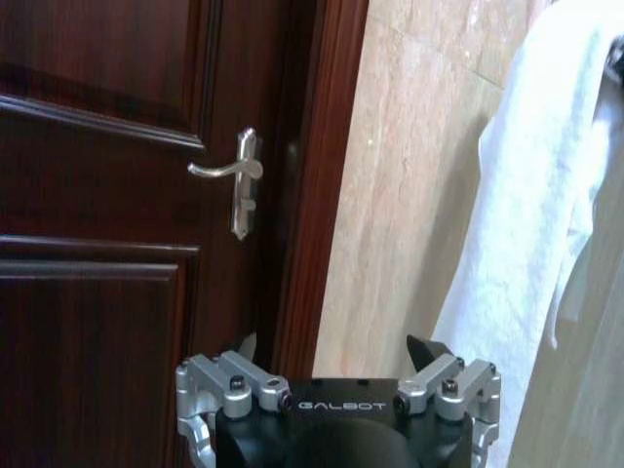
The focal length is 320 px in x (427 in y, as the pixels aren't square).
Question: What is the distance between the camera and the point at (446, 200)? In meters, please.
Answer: 0.679 m

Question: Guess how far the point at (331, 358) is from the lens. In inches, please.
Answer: 24.2 in

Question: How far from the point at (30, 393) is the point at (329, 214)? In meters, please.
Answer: 0.512 m

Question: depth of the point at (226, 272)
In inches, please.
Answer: 23.2 in

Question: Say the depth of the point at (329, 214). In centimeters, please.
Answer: 52.5 cm

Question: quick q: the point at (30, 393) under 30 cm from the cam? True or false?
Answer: false

